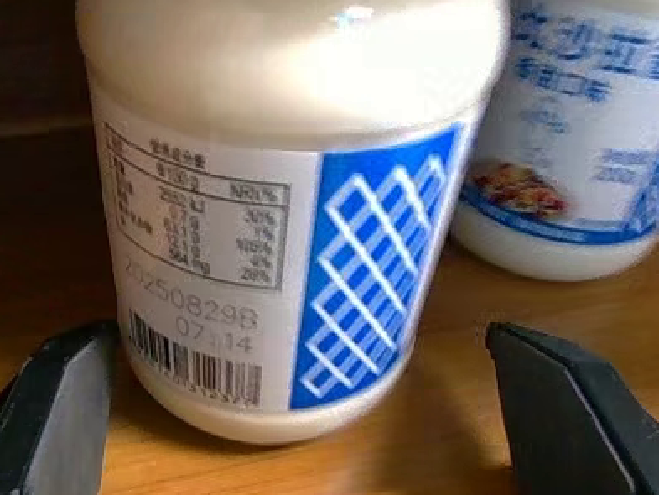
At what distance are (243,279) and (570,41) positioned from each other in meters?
0.080

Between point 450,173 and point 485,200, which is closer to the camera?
point 450,173

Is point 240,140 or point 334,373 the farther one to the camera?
point 334,373

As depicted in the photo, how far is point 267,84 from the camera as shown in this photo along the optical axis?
7.5 cm

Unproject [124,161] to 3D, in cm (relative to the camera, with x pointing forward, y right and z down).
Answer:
(8.6, -2.7, -1.1)

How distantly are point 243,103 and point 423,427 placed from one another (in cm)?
7.6

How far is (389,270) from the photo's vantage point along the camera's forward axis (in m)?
0.097

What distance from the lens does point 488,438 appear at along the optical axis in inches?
4.90

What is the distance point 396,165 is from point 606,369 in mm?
41

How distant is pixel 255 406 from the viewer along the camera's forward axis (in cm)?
10.6

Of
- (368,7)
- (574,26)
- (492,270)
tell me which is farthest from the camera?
(492,270)

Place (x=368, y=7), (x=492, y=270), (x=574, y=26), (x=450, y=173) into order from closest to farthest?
(x=368, y=7) → (x=450, y=173) → (x=574, y=26) → (x=492, y=270)

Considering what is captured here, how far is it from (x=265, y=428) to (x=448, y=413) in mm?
39

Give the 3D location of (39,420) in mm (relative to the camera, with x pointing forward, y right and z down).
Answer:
(72, -34, 20)

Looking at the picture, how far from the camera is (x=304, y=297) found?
0.304ft

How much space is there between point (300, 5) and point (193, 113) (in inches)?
0.66

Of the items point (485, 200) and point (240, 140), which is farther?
point (485, 200)

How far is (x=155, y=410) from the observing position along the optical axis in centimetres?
12.0

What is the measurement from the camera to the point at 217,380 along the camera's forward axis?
103 millimetres

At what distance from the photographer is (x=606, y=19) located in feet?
0.410

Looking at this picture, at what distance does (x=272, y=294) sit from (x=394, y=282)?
0.020 m

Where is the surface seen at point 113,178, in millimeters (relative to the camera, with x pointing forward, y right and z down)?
(91, -30, -10)

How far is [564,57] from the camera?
0.132m
